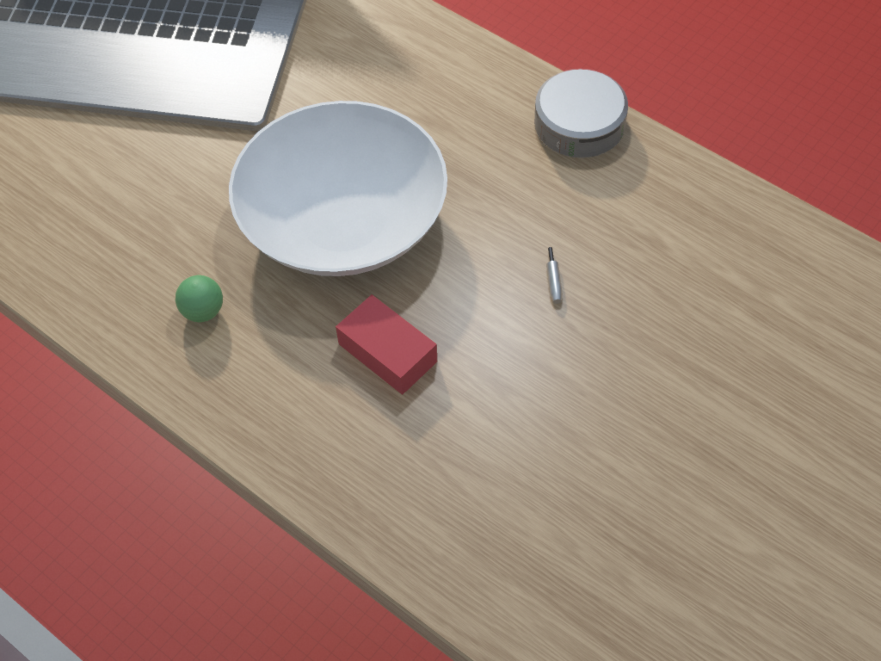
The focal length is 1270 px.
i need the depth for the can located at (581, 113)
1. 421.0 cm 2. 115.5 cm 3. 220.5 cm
2
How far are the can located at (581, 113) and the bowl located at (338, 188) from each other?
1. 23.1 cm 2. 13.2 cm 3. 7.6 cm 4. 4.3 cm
1
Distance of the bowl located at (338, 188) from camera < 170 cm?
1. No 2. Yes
2
